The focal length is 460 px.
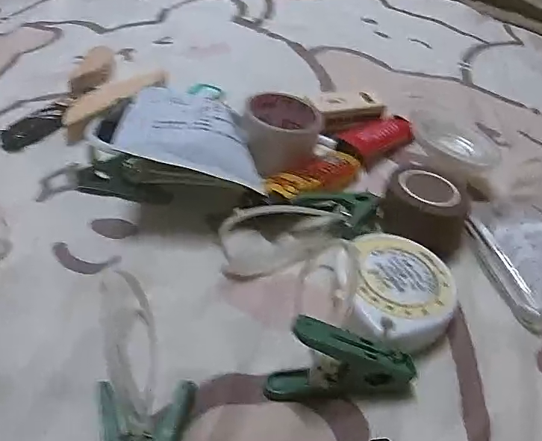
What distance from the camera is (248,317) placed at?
0.169 m

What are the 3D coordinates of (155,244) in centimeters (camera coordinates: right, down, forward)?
(-5.0, 1.0, 19.6)

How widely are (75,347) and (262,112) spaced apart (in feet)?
0.503

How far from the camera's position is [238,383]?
0.146 m

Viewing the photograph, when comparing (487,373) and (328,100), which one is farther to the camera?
(328,100)

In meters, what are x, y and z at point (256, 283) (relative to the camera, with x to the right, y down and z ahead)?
(-0.006, 0.025, 0.183)

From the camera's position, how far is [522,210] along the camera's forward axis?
24.4 cm

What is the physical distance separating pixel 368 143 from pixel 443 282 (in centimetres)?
10.8

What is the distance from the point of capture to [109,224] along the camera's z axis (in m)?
0.206

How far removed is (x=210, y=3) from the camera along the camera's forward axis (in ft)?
1.718

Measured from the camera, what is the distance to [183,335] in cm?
15.9

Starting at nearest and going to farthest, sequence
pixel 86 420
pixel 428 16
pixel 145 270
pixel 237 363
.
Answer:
pixel 86 420 → pixel 237 363 → pixel 145 270 → pixel 428 16

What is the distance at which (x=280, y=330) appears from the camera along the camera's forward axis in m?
0.166

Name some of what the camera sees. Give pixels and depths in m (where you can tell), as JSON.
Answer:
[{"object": "clear case", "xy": [535, 265]}, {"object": "round yellow-rimmed tin", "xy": [403, 288], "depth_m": 0.169}]

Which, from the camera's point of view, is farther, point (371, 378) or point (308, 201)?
point (308, 201)

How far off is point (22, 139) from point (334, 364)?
23.7cm

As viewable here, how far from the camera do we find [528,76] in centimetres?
44.8

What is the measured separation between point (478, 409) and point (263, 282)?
0.320 feet
